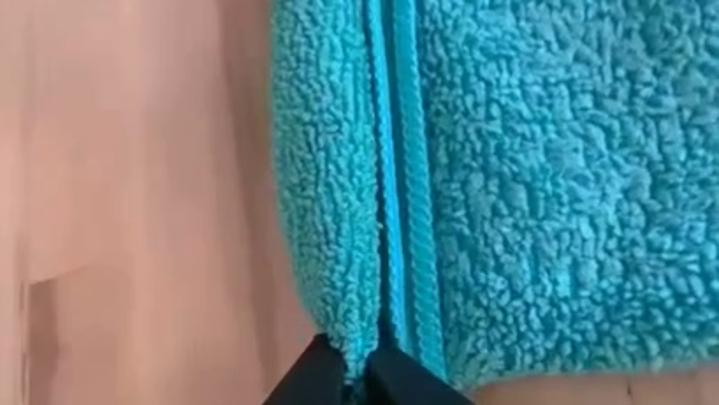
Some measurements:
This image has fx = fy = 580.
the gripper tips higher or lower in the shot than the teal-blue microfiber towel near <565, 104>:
lower
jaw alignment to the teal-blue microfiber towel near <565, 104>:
right by 4 cm, up by 5 cm
